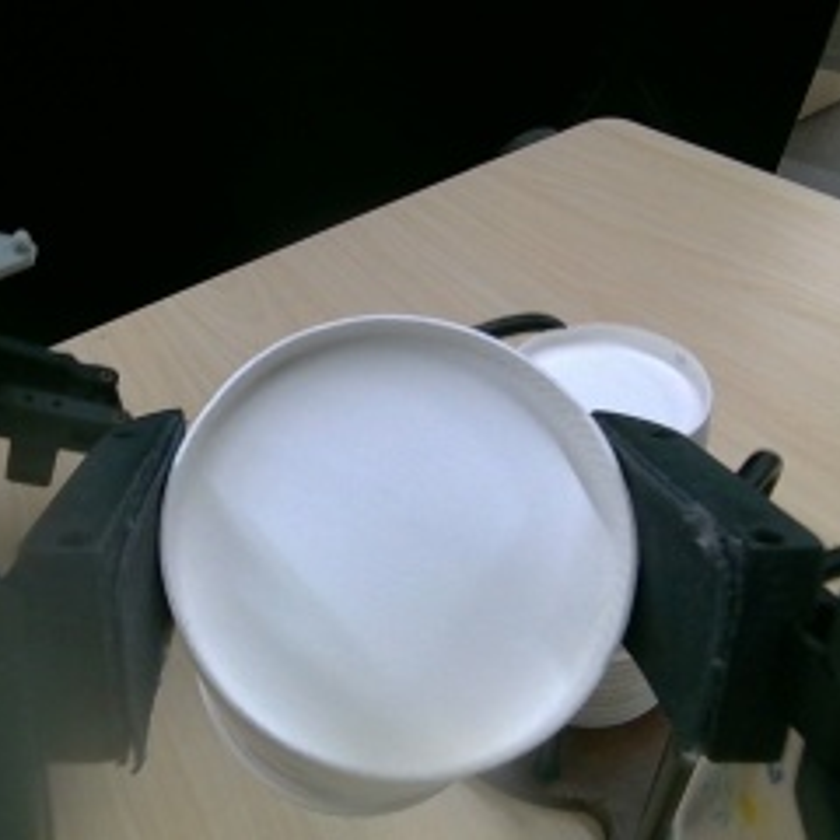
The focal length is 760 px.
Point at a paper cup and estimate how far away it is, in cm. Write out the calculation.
Pixel: (400, 533)
Edge pixels: (183, 630), (618, 474)
Apparent size = sqrt((618 - 183)^2 + (630 - 474)^2) = 462 px
Physical size ≈ 5.1 cm
Distance from the camera = focal length * physical size / apparent size = 760 * 5.1 / 462 = 8.4 cm
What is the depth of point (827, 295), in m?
0.406
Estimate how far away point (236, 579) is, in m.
0.082
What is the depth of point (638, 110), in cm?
117.8
